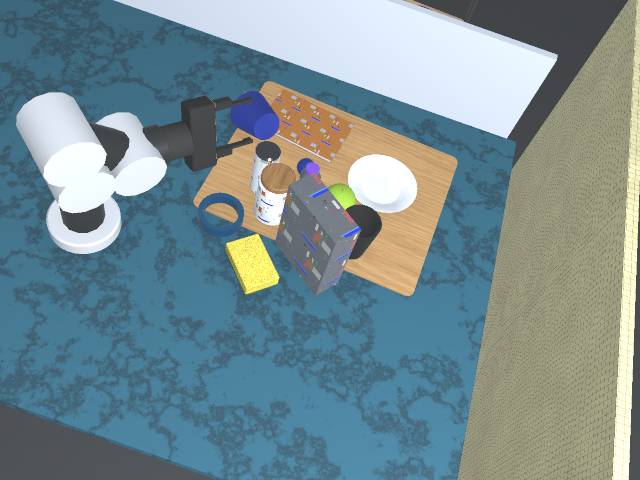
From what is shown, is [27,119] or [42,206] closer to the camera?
[27,119]

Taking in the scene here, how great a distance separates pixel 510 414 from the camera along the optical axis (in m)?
1.236

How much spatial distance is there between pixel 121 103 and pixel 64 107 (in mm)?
455

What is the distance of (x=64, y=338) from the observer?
1291 mm

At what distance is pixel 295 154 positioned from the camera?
1612 mm

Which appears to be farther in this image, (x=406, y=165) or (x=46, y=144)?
(x=406, y=165)

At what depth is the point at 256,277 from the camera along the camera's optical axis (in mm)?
1392

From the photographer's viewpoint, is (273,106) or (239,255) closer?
(239,255)

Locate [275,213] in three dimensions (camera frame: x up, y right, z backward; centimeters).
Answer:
(5.6, -9.3, -145.3)

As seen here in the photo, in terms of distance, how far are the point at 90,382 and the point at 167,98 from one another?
0.704m

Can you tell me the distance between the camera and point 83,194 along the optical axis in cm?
123.6

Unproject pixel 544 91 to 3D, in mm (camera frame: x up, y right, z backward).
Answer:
(704, 1064, -3279)

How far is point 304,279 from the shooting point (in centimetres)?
143.7

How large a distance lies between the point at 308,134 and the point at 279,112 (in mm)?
91

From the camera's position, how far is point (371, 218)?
1.452m

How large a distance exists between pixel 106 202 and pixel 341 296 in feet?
1.708

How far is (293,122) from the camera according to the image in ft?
5.410

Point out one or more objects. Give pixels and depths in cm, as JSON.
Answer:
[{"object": "jar", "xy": [272, 192], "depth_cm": 139.5}]
